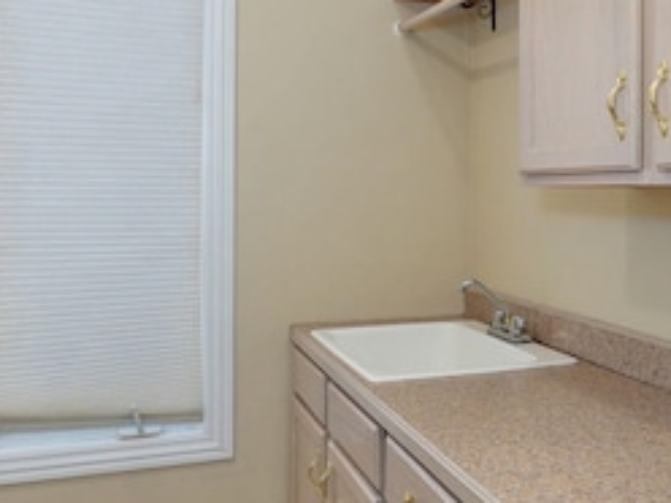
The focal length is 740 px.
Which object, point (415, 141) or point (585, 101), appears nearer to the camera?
point (585, 101)

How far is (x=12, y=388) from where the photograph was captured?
2298 mm

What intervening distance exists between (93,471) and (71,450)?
90mm

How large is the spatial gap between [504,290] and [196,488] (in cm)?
113

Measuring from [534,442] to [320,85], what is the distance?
1.49m

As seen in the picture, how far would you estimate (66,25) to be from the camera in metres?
2.23

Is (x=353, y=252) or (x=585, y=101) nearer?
(x=585, y=101)

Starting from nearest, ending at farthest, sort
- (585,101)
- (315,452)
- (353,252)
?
1. (585,101)
2. (315,452)
3. (353,252)

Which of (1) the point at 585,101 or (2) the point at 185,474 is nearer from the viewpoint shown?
(1) the point at 585,101

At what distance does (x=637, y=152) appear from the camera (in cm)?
122

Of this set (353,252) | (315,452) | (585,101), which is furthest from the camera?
(353,252)

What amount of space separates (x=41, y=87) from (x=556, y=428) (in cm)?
172

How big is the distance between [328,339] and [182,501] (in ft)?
2.25

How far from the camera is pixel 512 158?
2.27m

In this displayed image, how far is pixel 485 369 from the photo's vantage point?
1887mm

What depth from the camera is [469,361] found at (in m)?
2.20

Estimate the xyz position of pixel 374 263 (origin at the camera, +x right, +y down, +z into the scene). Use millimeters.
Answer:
(148, 33, 2504)

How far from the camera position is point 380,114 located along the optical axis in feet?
8.09

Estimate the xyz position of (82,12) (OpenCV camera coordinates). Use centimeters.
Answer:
(-72, -71, 224)

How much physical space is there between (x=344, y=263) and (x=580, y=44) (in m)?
1.27

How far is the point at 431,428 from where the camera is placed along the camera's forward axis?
1351 mm

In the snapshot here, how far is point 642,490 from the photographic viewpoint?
3.40 ft

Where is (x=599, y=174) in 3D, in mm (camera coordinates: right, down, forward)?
(514, -149, 1360)
